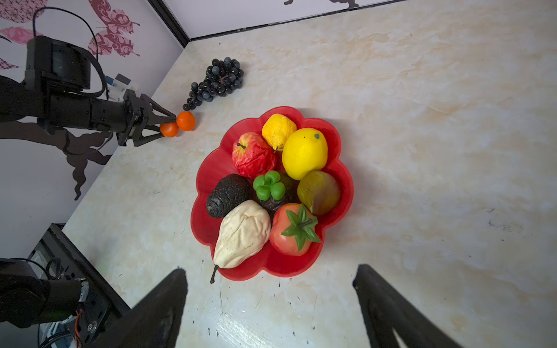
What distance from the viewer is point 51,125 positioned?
317 mm

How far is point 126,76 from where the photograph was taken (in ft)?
2.134

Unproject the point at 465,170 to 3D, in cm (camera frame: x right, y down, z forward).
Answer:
(24.3, 0.4, 24.4)

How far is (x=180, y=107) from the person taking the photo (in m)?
0.565

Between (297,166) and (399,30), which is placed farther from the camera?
(399,30)

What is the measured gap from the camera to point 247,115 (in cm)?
44.3

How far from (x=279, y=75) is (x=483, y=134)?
366 millimetres

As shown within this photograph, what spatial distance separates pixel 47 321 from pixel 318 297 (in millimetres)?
463

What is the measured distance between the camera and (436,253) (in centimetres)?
22.2

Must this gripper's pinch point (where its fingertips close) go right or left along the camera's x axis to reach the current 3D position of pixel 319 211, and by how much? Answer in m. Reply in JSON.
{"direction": "right", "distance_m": 0.056}

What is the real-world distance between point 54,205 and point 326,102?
0.788m

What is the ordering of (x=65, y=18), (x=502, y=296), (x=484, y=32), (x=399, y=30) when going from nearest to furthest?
(x=502, y=296) → (x=484, y=32) → (x=399, y=30) → (x=65, y=18)

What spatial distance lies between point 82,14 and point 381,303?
859mm

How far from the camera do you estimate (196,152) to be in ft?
1.501

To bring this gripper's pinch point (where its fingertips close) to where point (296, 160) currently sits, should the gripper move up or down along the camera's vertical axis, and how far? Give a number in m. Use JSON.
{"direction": "up", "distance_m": 0.060}

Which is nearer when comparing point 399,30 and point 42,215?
point 399,30

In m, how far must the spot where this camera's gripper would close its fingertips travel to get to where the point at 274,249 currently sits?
0.175

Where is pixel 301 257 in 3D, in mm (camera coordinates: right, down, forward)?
(36, 100, 233)

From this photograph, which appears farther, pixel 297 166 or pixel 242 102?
pixel 242 102

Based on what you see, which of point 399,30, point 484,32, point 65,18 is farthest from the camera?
point 65,18

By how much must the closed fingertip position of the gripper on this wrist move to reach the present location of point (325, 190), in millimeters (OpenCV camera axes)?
(64, -24, 139)

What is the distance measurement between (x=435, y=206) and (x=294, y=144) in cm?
18.7

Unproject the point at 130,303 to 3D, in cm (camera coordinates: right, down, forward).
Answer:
(-25.2, 22.8, 34.9)

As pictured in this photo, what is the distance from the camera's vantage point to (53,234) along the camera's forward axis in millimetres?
527

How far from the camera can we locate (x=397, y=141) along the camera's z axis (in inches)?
11.48

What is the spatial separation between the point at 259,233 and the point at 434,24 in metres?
0.461

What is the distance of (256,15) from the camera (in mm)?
598
